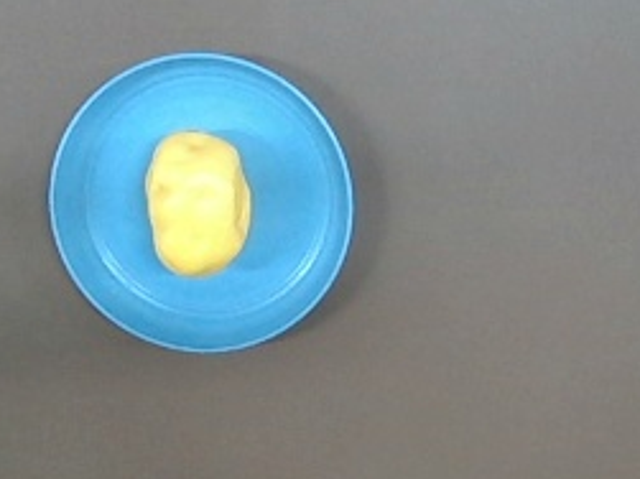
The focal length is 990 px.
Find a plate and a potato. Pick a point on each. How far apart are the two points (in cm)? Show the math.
Plate: at (297, 243), depth ~ 65.4 cm
Potato: at (200, 202), depth ~ 60.5 cm
Difference in the image plane ~ 6.3 cm
Depth difference = 65.4 - 60.5 = 4.9 cm
Straight-line distance = sqrt(difference in the image plane**2 + depth difference**2) = sqrt(6.3**2 + 4.9**2) = 8.0 cm
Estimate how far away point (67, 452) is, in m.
0.691
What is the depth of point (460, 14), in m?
0.639
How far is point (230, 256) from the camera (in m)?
0.620
